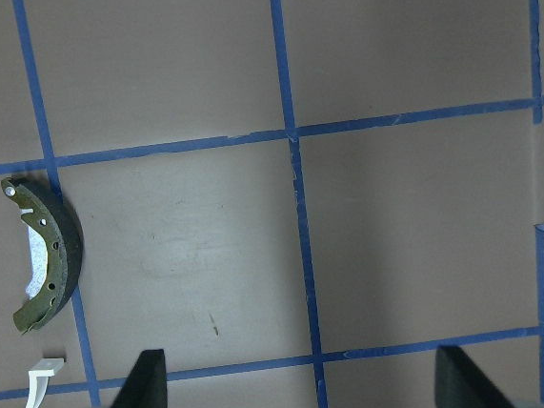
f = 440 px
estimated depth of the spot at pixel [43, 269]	43.5 centimeters
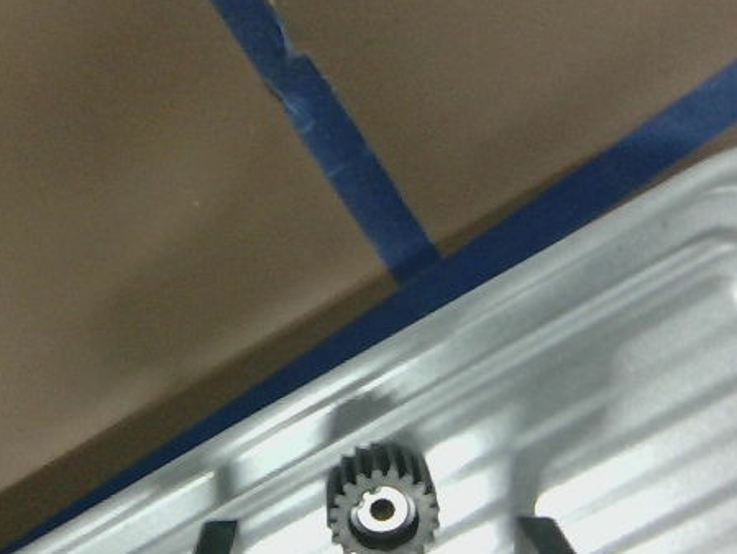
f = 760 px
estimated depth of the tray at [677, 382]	15.3 centimeters
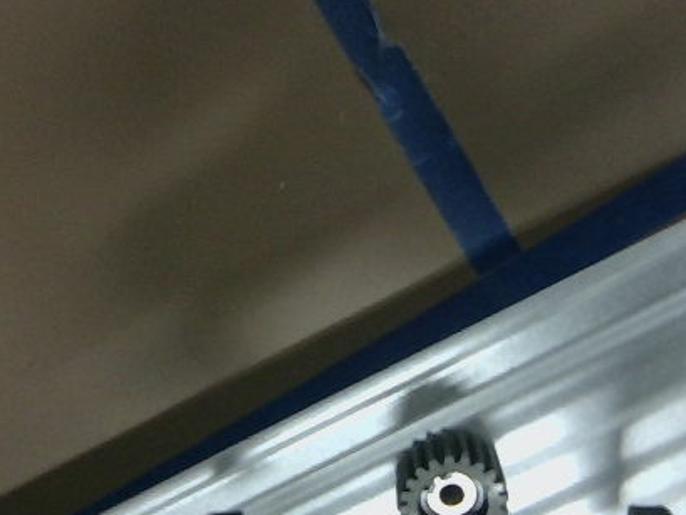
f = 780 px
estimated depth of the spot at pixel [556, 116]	14.7 centimeters
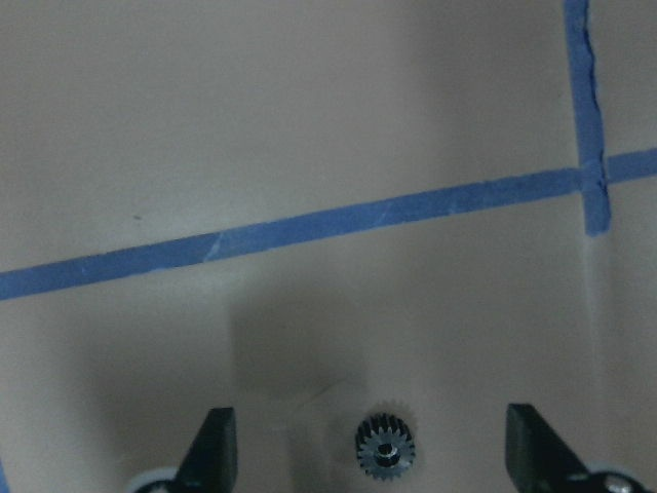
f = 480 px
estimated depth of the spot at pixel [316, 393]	18.2 centimeters
